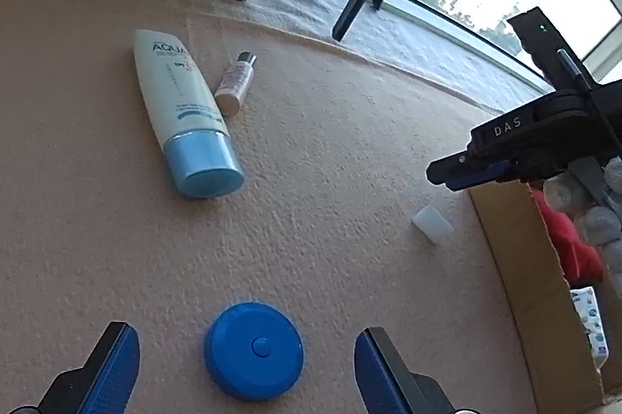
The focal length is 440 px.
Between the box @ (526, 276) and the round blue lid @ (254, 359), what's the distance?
27.1 cm
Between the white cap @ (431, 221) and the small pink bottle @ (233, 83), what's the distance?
19.7 cm
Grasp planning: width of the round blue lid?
5.1 cm
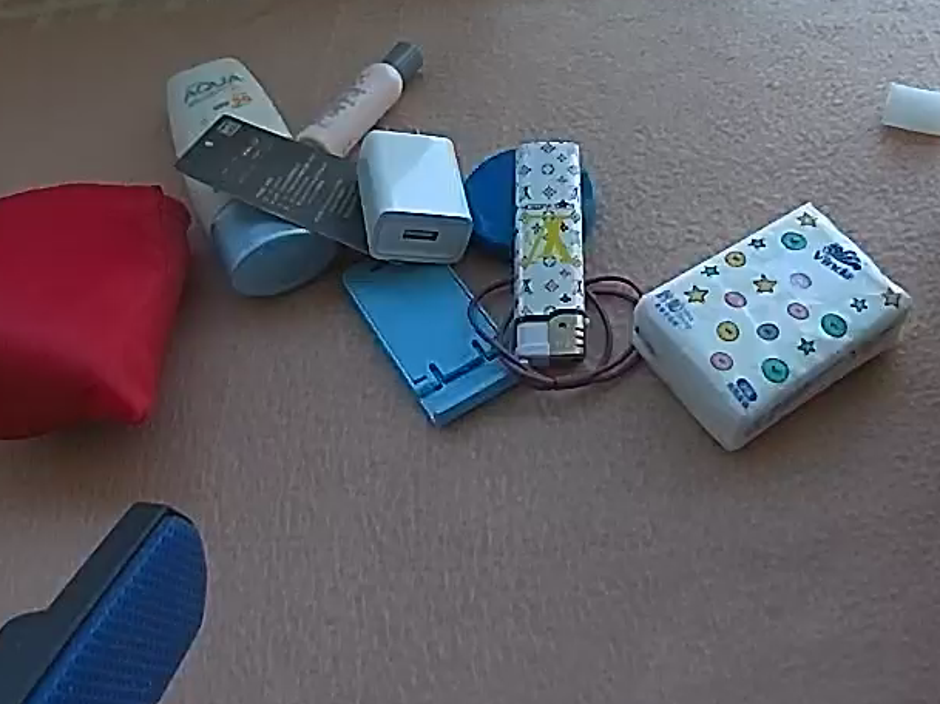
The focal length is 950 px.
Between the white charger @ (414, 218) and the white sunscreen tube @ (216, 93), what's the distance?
13.1 cm
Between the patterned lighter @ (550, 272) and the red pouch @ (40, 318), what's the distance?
17.8 cm
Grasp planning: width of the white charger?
3.7 cm
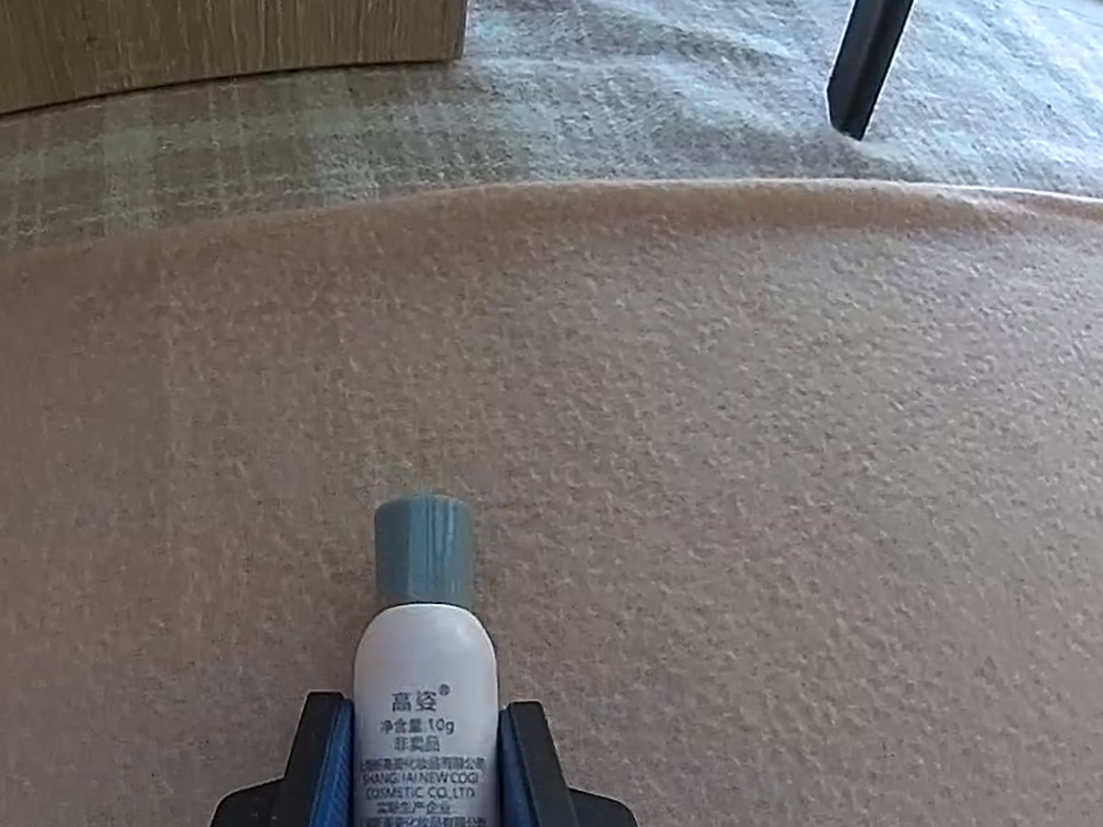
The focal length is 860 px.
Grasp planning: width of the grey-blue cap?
1.4 cm
